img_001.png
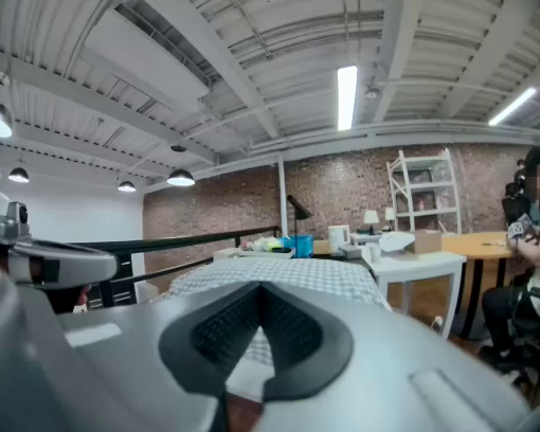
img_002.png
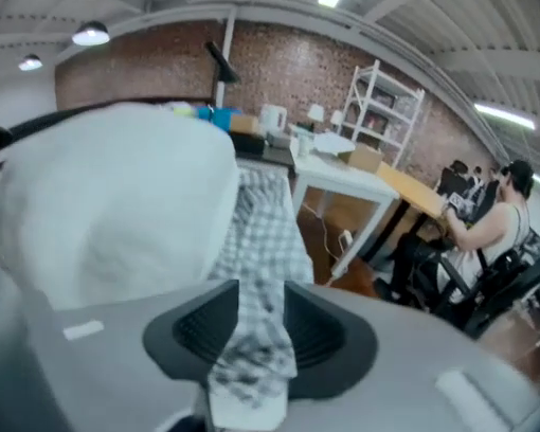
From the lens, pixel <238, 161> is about seventy-five centimetres away.
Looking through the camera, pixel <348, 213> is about two hundred centimetres away.
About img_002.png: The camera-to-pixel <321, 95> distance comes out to two hundred twenty-two centimetres.
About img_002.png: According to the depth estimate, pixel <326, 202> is one hundred sixty-nine centimetres from the camera.
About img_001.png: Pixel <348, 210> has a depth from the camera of two hundred ninety-two centimetres.
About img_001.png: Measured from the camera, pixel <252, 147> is three hundred eleven centimetres away.
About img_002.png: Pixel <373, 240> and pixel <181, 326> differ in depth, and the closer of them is pixel <181, 326>.
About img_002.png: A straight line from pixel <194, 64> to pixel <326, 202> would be three hundred twelve centimetres long.
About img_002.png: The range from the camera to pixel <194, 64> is one hundred eighty-nine centimetres.
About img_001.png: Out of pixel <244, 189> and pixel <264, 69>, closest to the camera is pixel <264, 69>.
